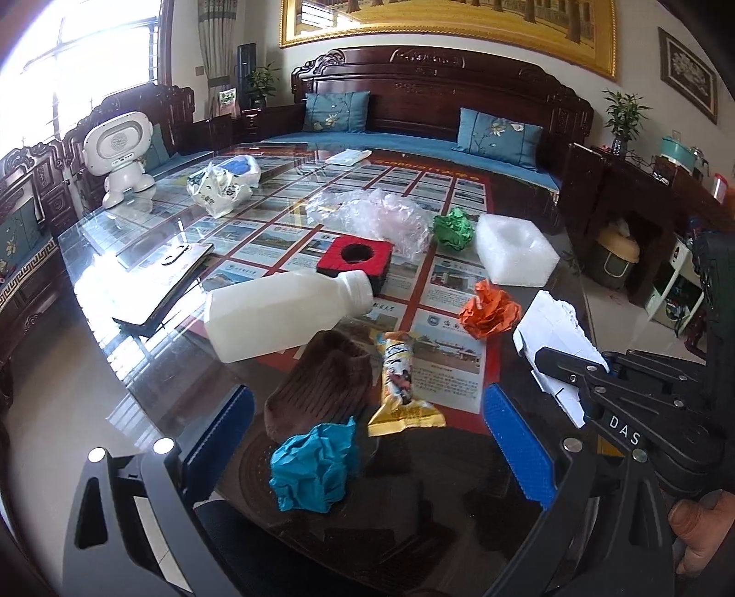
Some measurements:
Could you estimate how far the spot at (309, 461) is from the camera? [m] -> 0.118
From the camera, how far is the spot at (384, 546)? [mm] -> 123
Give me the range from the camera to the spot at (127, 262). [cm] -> 33.5
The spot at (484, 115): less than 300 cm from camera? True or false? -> True
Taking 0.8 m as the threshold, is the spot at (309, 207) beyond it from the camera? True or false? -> False
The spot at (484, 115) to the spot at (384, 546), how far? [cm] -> 182.0
